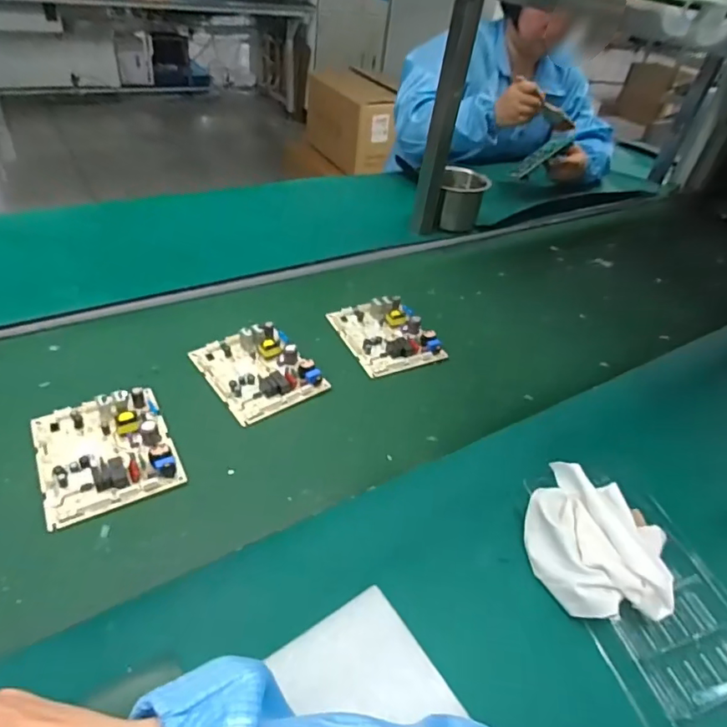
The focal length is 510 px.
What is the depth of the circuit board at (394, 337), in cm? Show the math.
Edge pixels: (325, 316), (447, 358)
True span ≈ 17.9 cm
Span in pixels = √((447 - 325)² + (358 - 316)²) = 129 px
Depth = focal length × true span / span in pixels = 510 × 17.9 / 129 = 70.8 cm
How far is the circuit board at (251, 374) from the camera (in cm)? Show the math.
Edge pixels: (188, 355), (331, 387)
True span ≈ 17.9 cm
Span in pixels = √((331 - 188)² + (387 - 355)²) = 147 px
Depth = focal length × true span / span in pixels = 510 × 17.9 / 147 = 62.1 cm
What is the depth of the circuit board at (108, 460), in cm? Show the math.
Edge pixels: (38, 478), (168, 430)
True span ≈ 13.8 cm
Span in pixels = √((168 - 38)² + (478 - 430)²) = 139 px
Depth = focal length × true span / span in pixels = 510 × 13.8 / 139 = 50.6 cm
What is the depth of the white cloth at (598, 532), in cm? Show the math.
Edge pixels: (580, 465), (580, 618)
True span ≈ 13.6 cm
Span in pixels = 618 - 465 = 153 px
Depth = focal length × true span / span in pixels = 510 × 13.6 / 153 = 45.3 cm
